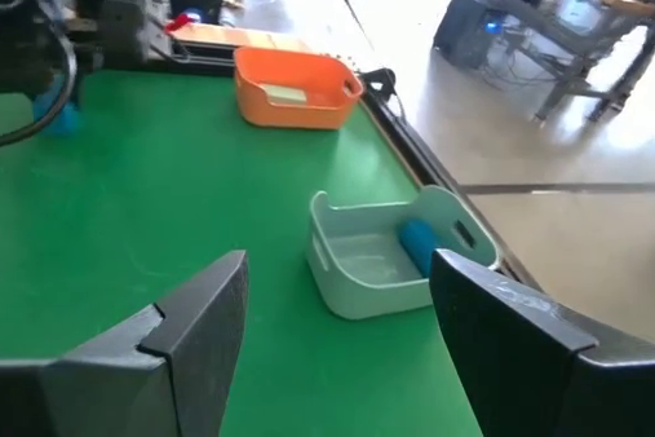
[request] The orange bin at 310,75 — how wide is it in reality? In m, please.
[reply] 0.159 m.
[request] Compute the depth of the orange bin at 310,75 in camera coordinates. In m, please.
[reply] 0.577 m.
